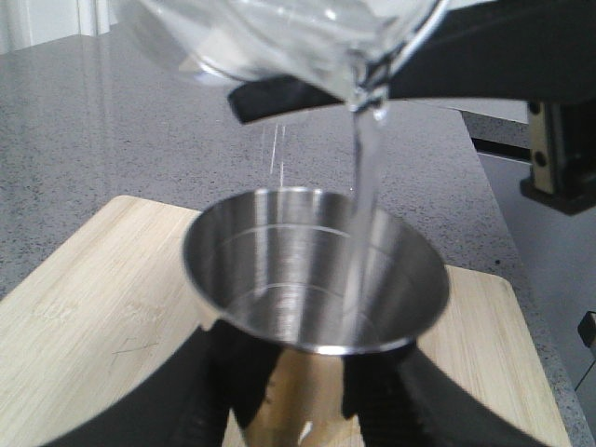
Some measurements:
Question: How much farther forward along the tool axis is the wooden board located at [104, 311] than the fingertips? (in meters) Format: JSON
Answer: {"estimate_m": 0.105}

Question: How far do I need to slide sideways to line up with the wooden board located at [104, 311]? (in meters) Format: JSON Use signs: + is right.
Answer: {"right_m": -0.097}

